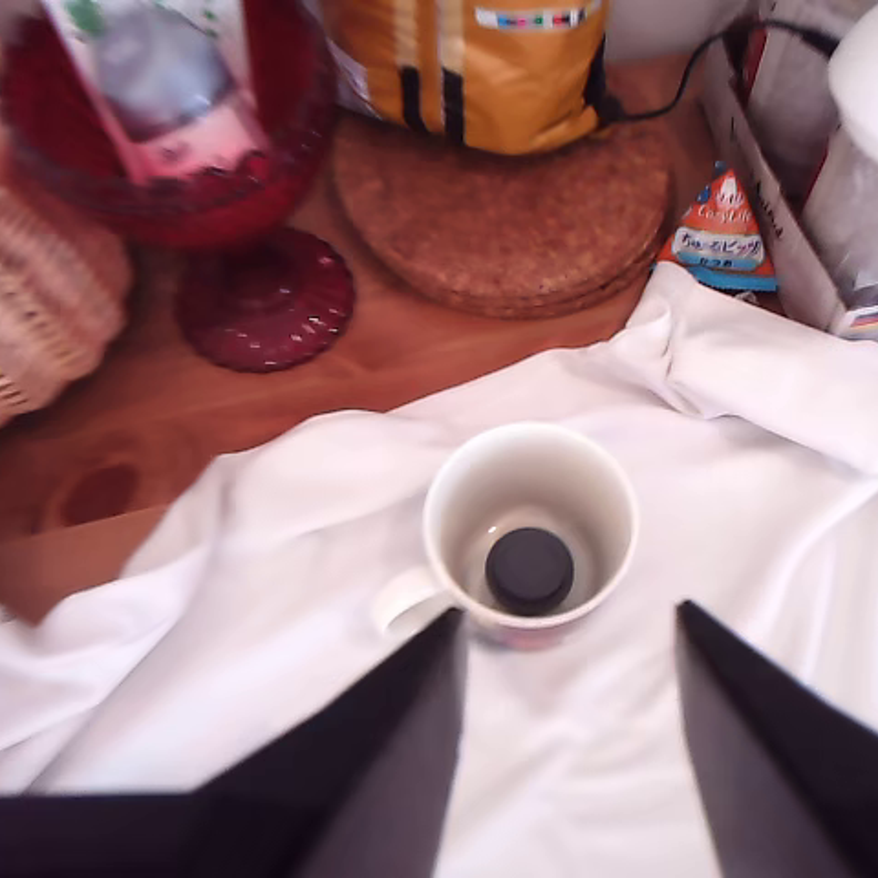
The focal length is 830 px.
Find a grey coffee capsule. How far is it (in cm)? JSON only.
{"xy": [529, 567], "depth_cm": 35.2}
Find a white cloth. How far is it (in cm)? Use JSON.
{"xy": [822, 551], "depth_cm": 39.2}
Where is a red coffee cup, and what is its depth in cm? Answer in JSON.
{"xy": [529, 529], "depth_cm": 36.6}
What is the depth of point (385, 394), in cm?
42.9
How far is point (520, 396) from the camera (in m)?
0.420
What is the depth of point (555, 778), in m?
0.349
